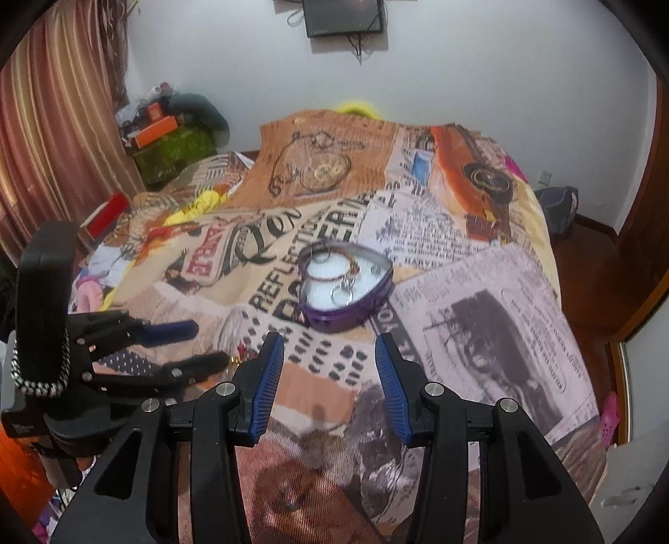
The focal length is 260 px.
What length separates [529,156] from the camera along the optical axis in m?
1.043

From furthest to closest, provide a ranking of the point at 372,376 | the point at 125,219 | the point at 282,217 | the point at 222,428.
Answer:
the point at 125,219
the point at 282,217
the point at 372,376
the point at 222,428

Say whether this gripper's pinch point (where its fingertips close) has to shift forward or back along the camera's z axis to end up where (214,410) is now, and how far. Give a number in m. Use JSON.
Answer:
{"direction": "back", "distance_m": 0.064}

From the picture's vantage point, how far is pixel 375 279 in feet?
0.827

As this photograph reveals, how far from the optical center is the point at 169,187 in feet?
3.417

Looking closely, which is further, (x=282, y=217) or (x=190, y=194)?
(x=190, y=194)

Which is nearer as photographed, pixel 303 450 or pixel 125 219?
pixel 303 450

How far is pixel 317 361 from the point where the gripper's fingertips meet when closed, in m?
0.096

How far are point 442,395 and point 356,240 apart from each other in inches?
10.92

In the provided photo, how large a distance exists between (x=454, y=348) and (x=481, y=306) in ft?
0.203

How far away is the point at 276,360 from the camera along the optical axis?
0.336ft

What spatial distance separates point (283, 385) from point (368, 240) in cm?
21.2

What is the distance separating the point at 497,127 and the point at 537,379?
146.3cm

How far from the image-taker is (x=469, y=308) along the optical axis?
0.775ft

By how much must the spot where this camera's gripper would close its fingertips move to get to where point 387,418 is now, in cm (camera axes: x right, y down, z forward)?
(4.3, 6.4, 3.2)

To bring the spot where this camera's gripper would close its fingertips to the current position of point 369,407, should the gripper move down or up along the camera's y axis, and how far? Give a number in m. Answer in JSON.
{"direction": "down", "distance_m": 0.060}

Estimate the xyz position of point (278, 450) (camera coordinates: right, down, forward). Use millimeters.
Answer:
(-32, 117, 144)

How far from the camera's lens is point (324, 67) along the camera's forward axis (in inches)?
42.19

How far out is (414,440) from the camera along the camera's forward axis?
61 millimetres

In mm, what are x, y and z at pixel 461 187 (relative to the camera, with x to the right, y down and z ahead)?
(331, -217, 541)

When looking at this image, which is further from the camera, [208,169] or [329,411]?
[208,169]

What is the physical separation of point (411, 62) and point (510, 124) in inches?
25.03

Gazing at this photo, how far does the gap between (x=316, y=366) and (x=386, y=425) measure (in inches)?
3.16

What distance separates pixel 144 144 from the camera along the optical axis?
1.118 m

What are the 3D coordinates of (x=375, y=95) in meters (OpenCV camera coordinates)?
(0.269, -0.988, 1.138)

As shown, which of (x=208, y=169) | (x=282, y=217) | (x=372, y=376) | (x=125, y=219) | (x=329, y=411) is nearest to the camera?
(x=329, y=411)

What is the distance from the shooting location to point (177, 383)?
0.418 ft
